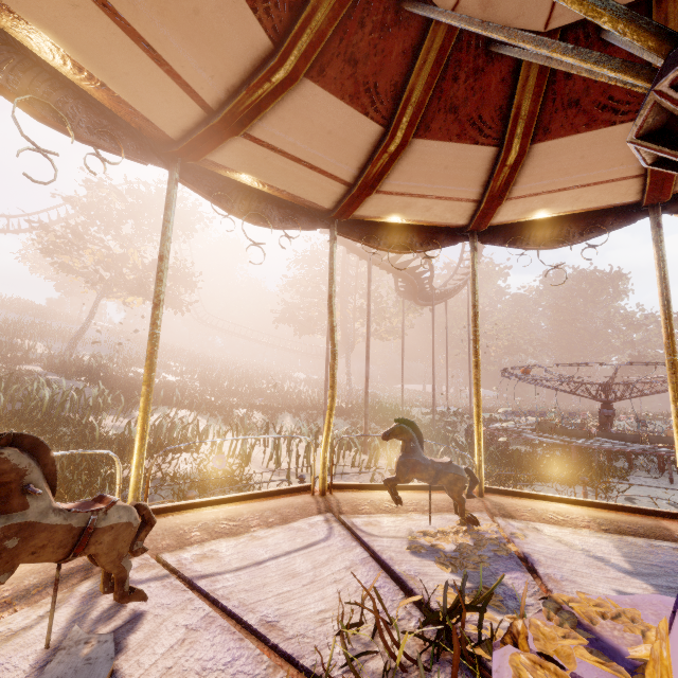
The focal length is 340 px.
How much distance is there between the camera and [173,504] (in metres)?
3.22

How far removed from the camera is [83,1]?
1.97 metres

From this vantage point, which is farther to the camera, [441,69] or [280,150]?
[280,150]

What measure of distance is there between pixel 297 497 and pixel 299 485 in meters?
0.19

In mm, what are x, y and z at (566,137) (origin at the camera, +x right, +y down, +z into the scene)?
(1951, -1732, 2910)

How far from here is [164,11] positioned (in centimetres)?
200

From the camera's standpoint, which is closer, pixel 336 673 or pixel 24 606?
pixel 336 673

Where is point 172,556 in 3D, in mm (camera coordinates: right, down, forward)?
(-1264, 1649, 2568)

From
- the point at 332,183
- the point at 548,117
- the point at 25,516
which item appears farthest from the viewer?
the point at 332,183

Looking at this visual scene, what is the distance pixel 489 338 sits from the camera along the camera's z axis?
7881cm

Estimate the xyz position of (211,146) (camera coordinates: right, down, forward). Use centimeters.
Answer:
(-115, -173, 305)

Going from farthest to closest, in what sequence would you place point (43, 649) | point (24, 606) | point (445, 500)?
1. point (445, 500)
2. point (24, 606)
3. point (43, 649)

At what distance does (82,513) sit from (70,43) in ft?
9.57

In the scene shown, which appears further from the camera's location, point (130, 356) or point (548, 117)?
point (130, 356)

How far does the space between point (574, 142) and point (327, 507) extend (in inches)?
166

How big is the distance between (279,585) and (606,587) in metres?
2.30

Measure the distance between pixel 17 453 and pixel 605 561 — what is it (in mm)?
4031

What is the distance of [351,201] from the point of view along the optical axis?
3848 mm

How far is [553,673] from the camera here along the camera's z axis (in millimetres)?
924

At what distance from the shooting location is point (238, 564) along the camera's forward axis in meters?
2.51

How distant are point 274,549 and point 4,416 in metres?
11.7

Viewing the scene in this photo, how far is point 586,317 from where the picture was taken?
217 ft

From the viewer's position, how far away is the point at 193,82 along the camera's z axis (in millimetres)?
2436
